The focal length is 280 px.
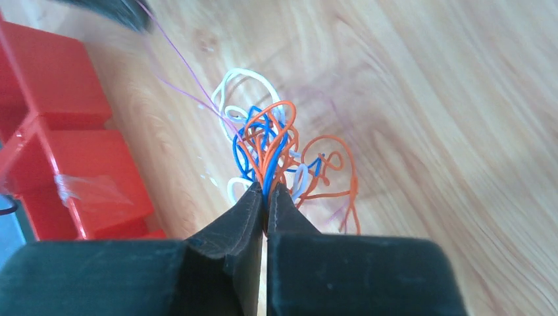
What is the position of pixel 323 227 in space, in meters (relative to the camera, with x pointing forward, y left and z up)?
(0.220, -0.037, -0.055)

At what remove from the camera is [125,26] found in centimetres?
29.5

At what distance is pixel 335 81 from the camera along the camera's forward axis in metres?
0.205

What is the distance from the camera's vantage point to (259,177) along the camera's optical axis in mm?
138

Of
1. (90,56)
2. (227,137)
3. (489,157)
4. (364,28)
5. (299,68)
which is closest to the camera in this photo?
(489,157)

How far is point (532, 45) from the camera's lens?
0.509ft

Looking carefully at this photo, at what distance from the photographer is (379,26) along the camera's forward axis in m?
0.188

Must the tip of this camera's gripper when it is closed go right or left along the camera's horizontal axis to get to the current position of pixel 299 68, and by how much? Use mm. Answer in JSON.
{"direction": "right", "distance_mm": 23}

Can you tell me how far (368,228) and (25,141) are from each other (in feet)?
1.004

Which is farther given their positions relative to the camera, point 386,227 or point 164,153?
point 164,153

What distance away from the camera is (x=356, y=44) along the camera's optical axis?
0.642 ft

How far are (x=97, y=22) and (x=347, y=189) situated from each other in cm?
32.4

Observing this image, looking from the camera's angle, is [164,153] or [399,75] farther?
[164,153]

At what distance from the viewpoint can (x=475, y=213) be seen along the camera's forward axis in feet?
0.572

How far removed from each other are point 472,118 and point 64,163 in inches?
12.22

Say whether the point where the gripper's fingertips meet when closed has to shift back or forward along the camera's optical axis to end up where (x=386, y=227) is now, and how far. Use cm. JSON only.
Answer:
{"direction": "forward", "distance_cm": 5.0}

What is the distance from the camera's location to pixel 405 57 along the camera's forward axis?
0.183 metres

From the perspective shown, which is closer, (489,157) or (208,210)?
(489,157)

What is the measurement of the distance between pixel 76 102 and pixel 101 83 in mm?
48

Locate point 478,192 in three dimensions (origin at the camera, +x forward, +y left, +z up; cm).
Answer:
(17.3, -12.5, -2.2)

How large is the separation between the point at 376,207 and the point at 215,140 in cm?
14.7

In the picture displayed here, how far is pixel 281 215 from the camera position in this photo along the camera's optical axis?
0.097 m

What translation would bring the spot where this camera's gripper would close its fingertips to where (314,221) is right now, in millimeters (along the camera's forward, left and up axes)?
(73, -36, -33)

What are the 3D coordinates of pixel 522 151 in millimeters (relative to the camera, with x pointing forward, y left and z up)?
(161, -142, 3)

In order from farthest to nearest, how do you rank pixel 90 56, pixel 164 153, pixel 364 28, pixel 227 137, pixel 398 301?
pixel 90 56 > pixel 164 153 > pixel 227 137 > pixel 364 28 > pixel 398 301

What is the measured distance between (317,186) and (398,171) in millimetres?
59

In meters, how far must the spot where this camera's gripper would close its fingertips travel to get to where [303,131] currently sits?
0.084
